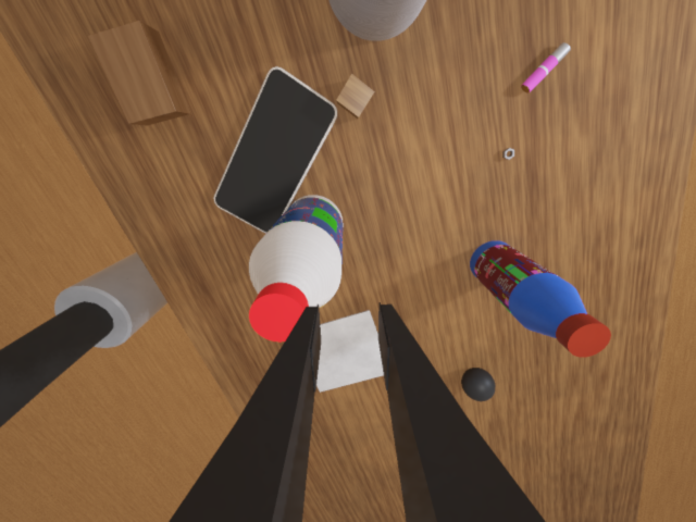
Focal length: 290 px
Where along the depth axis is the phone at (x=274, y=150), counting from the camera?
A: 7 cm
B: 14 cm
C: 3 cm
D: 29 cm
D: 29 cm
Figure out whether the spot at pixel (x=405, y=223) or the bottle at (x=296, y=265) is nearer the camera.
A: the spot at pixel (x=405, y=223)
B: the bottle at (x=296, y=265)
B: the bottle at (x=296, y=265)
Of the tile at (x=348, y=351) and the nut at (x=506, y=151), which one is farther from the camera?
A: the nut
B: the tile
B: the tile
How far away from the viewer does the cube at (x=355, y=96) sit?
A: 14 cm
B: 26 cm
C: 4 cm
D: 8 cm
B: 26 cm
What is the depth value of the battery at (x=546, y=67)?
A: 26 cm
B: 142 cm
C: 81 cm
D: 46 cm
A: 26 cm
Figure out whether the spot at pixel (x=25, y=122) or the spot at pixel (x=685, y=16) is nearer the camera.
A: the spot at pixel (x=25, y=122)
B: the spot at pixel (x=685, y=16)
B: the spot at pixel (x=685, y=16)
